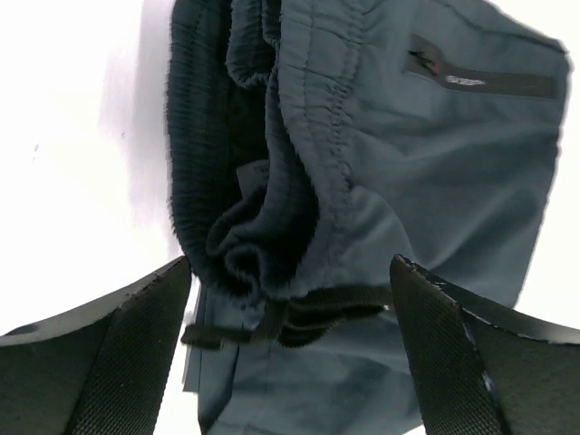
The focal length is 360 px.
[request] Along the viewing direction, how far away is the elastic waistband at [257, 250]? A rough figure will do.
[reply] Around 15 cm.
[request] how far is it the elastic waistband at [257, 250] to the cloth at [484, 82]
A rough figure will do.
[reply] Best guess: 20 cm.
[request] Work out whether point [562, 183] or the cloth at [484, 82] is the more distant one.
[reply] point [562, 183]
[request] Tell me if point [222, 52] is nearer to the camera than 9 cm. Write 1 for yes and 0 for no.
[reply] 0
